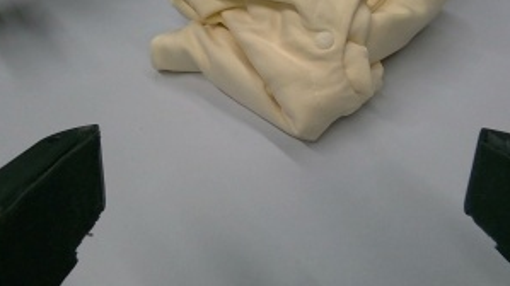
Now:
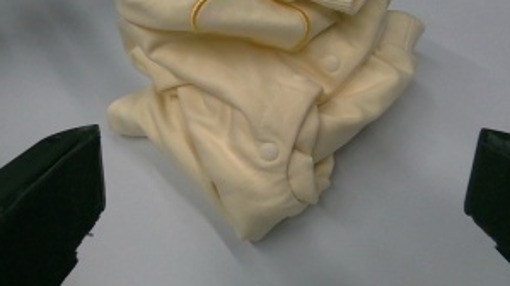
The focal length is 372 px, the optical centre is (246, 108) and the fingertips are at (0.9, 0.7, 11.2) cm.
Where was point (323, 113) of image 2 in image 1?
[371, 13]
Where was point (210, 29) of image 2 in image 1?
out of view
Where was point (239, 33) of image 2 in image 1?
out of view
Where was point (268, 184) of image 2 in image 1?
[324, 72]
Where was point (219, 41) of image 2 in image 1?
out of view
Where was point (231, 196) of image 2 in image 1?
[288, 88]
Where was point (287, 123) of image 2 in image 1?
[340, 12]
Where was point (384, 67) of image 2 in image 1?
out of view
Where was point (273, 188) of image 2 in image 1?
[330, 76]
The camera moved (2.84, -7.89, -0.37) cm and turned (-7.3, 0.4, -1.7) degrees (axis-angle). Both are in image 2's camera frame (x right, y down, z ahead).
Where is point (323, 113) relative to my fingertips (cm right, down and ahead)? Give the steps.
Same point in image 1: (371, 13)
Lens distortion: small
Corrected for the turn = (371, 13) rotated by (7.3, -0.4, 1.7) degrees = (377, -35)
Shift in y = -35 - 113 = -148 px
Pixels from centre = -35 - 108 = -143 px
Depth = (focal length * move down - pixels from centre * move ahead) / shift = (372 * (-7.89) - (-143) * (-0.37)) / (-148) = (-2935.08 - 52.91) / (-148) = -2987.99 / (-148) = 20.2 cm
Right of the camera = (x - centre x) * depth / focal length = (323 - 246) * 20.2 / 372 = 4.2 cm
Down from the camera = (y - centre y) * depth / focal length = (113 - 108) * 20.2 / 372 = 0.3 cm
Offset = (right, down, depth) - fingertips = (4.2, 0.3, 20.2) - (0.9, 0.7, 11.2) = (3.3, -0.4, 9.0) cm
Is that point where the fingertips would close? no
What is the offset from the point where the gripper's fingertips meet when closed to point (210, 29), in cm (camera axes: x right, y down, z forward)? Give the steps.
Same point in image 1: out of view, so can't triangulate
Depth by eye: about 19.1 cm
Right of the camera = (x - centre x) * depth / focal length = (210 - 246) * 19.1 / 372 = -1.8 cm
Down from the camera = (y - centre y) * depth / focal length = (29 - 108) * 19.1 / 372 = -4.1 cm
Offset = (right, down, depth) - fingertips = (-1.8, -4.1, 19.1) - (0.9, 0.7, 11.2) = (-2.7, -4.8, 7.9) cm
Is that point where the fingertips would close? no
